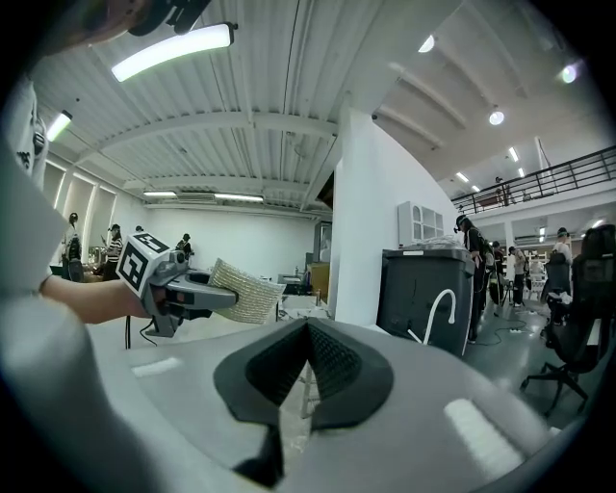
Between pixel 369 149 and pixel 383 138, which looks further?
pixel 383 138

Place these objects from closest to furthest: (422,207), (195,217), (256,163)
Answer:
(422,207) → (256,163) → (195,217)

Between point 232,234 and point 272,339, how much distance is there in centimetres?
447.1

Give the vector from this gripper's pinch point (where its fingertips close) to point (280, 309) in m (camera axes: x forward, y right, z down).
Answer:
(0.994, -0.214, 0.453)

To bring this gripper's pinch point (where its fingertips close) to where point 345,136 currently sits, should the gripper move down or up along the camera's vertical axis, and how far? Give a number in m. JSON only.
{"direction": "up", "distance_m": 1.027}

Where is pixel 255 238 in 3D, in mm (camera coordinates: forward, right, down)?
(4059, -1520, -233)

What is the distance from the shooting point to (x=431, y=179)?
2.29 metres

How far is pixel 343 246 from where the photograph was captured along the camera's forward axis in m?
1.09

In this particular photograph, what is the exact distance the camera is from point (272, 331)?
0.09 meters

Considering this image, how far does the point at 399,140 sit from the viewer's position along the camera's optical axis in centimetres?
346.3

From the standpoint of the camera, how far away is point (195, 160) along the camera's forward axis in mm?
2052

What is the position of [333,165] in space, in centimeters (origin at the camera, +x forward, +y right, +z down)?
(193.2, 36.6, -117.7)

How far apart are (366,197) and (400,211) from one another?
1.49 metres

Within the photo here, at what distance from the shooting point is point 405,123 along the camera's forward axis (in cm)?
333.5

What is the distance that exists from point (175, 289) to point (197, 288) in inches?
1.29

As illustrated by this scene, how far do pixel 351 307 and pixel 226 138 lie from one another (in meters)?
2.57

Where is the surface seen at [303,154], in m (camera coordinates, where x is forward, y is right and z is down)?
(2.090, -0.072, -1.461)

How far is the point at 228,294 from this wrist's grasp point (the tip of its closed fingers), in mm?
141

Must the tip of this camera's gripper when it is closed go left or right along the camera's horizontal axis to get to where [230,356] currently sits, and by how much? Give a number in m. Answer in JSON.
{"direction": "left", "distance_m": 0.027}

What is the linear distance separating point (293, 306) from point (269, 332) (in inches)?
52.52

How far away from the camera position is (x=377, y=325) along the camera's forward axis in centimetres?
92.8

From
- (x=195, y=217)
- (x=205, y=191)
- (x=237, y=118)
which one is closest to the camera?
(x=237, y=118)

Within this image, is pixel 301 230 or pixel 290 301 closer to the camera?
pixel 290 301

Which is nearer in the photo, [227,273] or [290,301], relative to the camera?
[227,273]

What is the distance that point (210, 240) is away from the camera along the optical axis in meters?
3.83

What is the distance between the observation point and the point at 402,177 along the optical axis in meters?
2.08

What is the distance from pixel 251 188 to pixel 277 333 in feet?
11.32
